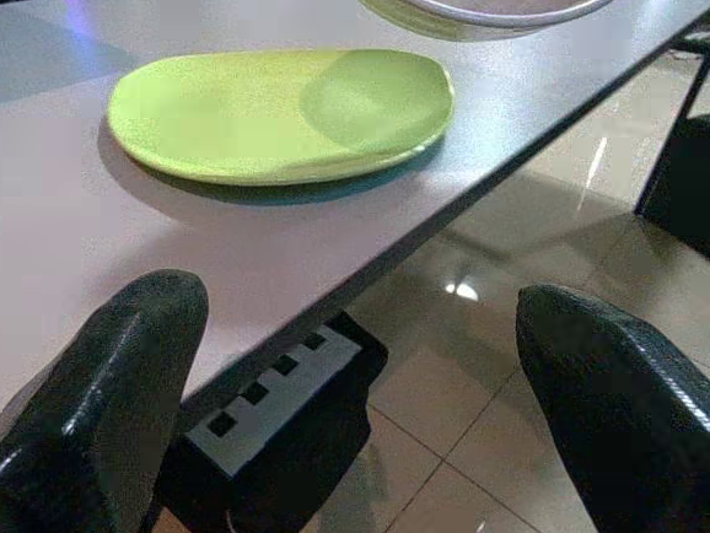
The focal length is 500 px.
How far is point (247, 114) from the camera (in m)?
0.319
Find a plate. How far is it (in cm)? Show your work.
Pixel: (269, 117)
Edge pixels: (109, 123), (451, 113)
Size in the image = sqrt((451 - 109)**2 + (123 - 113)**2) = 342 px
Real size ~ 19.8 cm
Depth = focal length * real size / size in the image = 500 * 19.8 / 342 = 28.9 cm
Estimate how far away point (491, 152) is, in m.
0.283
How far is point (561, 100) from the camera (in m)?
0.337
